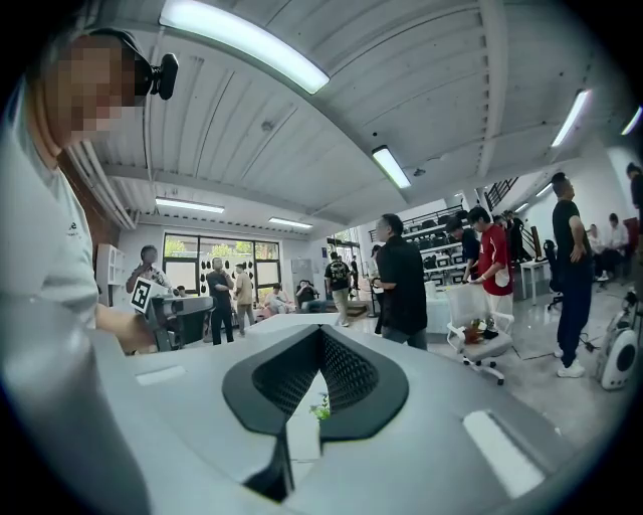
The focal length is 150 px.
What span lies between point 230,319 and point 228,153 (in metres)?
2.654

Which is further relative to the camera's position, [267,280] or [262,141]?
[267,280]

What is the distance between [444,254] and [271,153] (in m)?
3.721

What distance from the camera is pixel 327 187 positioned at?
2.808m

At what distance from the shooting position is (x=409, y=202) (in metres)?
3.533

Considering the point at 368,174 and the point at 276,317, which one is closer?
the point at 276,317

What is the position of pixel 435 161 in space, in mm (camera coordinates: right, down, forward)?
(2005, -1597, 2050)

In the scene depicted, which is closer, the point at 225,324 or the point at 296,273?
the point at 225,324

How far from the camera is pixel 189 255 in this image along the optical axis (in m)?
3.314

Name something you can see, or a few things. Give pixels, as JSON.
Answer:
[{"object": "plant", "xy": [319, 408]}]

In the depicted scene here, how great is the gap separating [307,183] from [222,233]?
3.071m

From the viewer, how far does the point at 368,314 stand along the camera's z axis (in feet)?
12.524

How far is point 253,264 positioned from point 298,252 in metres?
1.671

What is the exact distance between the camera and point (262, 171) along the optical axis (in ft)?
6.985

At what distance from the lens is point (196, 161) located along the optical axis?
156.9cm

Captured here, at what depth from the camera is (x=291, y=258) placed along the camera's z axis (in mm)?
5325

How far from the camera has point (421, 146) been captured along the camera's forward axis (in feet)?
5.769

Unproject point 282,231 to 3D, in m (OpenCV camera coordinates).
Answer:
(-1.369, -0.708, 5.178)
